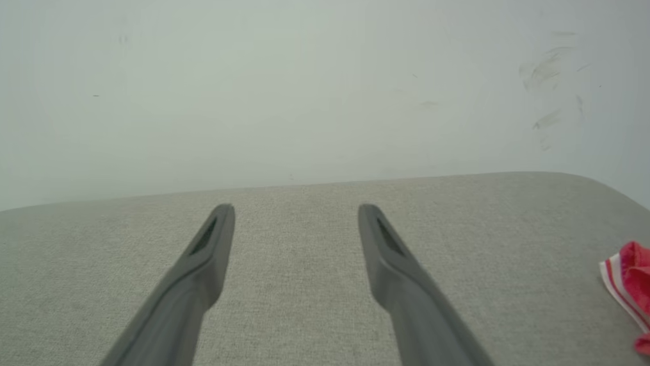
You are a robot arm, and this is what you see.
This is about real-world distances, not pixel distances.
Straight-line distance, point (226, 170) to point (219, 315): 437 mm.
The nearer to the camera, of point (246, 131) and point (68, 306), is point (68, 306).
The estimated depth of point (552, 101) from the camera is 577 mm.
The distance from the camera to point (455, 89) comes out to 573 mm.
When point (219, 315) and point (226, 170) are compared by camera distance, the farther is point (226, 170).
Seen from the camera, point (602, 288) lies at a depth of 262 mm.
